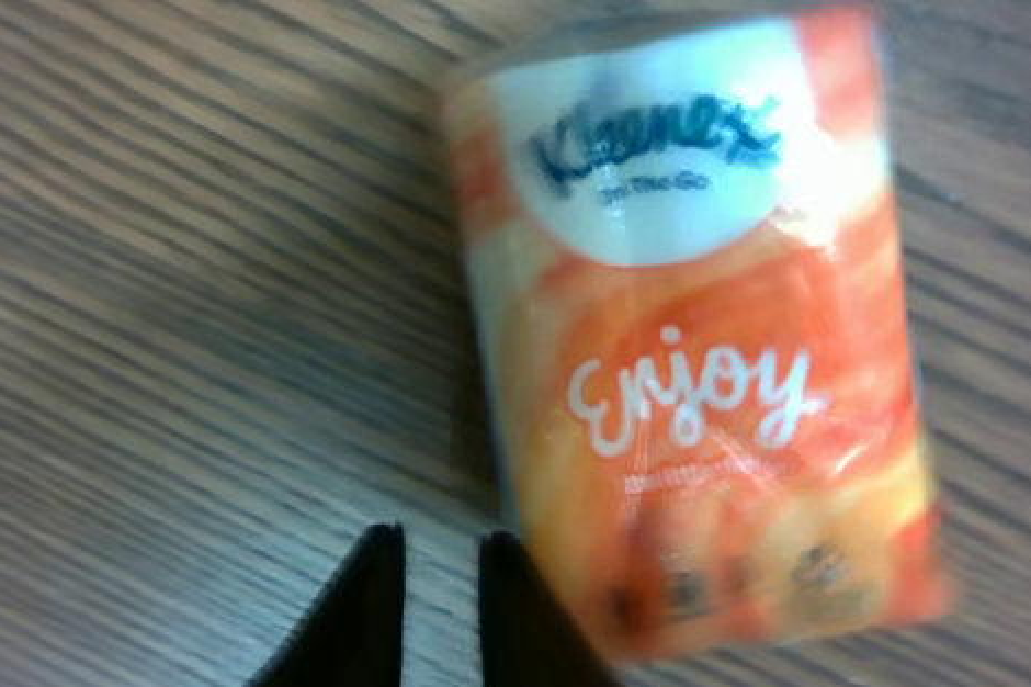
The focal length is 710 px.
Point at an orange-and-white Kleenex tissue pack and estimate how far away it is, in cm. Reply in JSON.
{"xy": [672, 145], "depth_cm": 7.7}
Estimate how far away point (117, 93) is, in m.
0.112
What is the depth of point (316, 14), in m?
0.108
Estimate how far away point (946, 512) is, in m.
0.107
